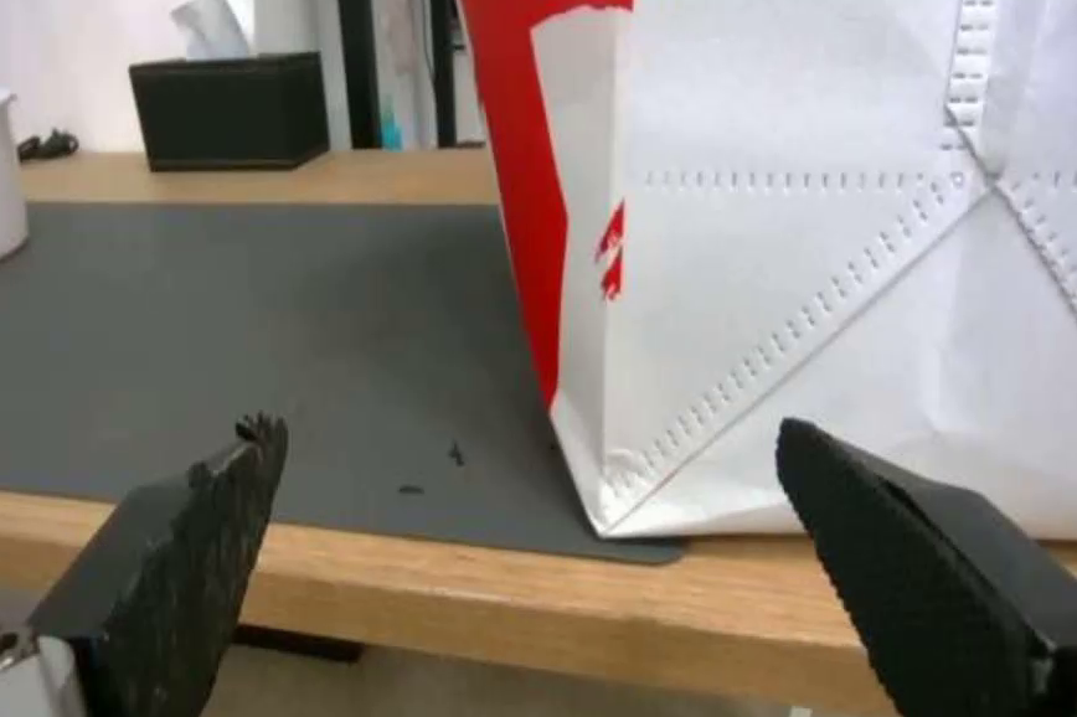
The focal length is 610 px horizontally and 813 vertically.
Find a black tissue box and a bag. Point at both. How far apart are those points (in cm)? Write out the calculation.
Black tissue box: pixel (220, 113), depth: about 73.8 cm
Bag: pixel (786, 202), depth: about 18.2 cm
Difference in the image plane: about 48.4 cm
Depth difference = 73.8 - 18.2 = 55.6 cm
Total distance = sqrt(difference in the image plane^2 + depth difference^2) = sqrt(48.4^2 + 55.6^2) = 73.7 cm
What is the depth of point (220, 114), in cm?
73.8
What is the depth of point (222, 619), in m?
0.10
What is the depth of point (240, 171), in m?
0.75
